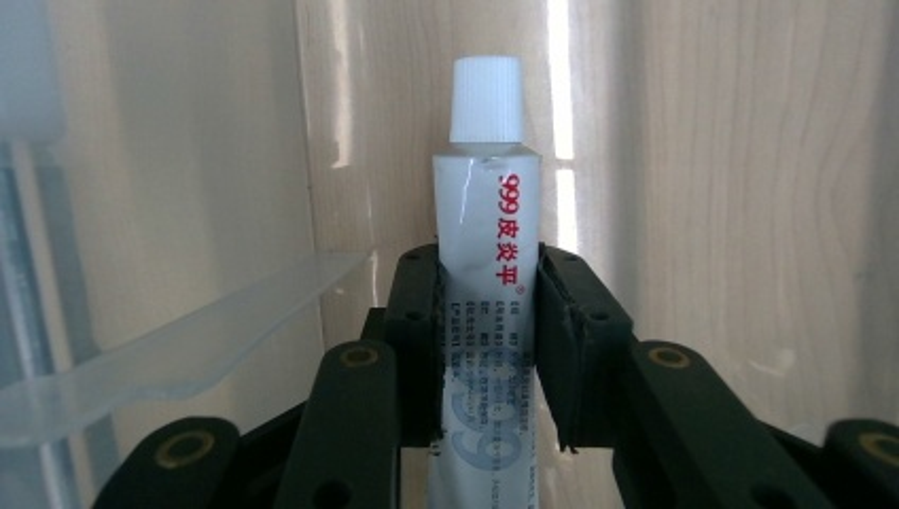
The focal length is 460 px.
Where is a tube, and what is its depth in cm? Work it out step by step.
Pixel: (482, 476)
Endpoints: (445, 282), (532, 283)
Span in the image = sqrt((532 - 445)**2 + (283 - 282)**2) = 87 px
Real span ~ 1.7 cm
Depth = focal length * real span / span in the image = 460 * 1.7 / 87 = 9.0 cm
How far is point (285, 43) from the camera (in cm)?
12.6
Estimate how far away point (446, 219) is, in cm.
9.0
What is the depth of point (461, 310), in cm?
9.1
